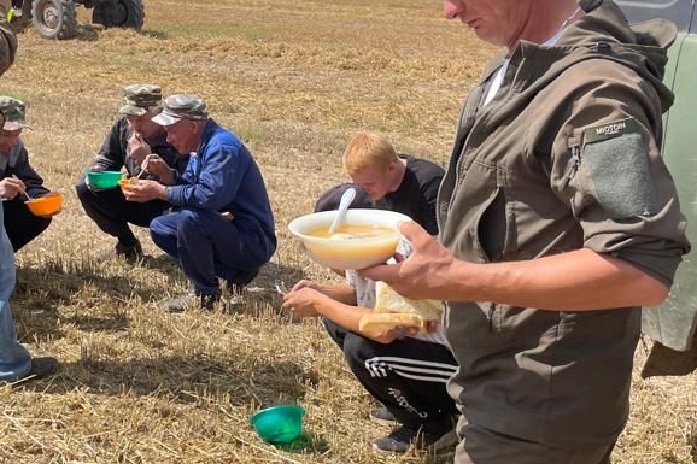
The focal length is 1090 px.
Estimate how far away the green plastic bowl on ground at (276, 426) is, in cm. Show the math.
Opposite edges: (250, 424), (303, 424)
Real span ≈ 20.6 cm
Span in pixels = 303 - 250 = 53 px
Depth = focal length · real span / span in pixels = 1090 · 20.6 / 53 = 423.7 cm
